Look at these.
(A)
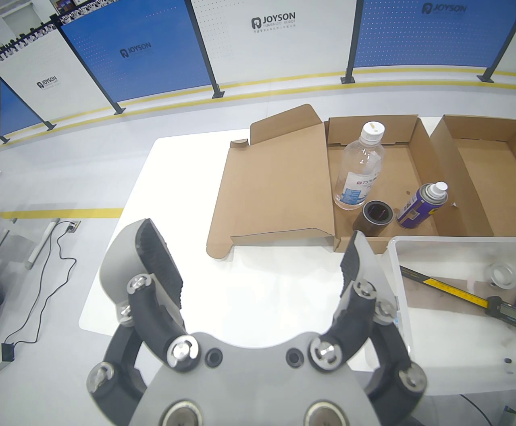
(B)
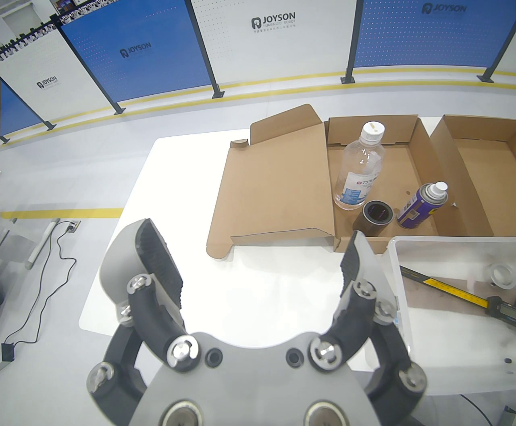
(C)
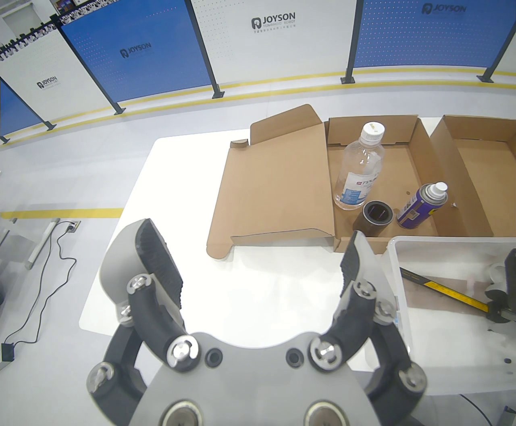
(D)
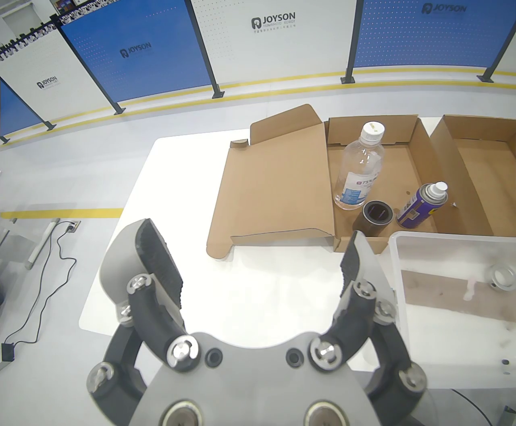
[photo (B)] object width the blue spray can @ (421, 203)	43 mm.
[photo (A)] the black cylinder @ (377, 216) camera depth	348 mm.
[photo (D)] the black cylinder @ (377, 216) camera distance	343 mm.
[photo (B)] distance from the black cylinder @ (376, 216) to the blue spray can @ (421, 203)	71 mm.
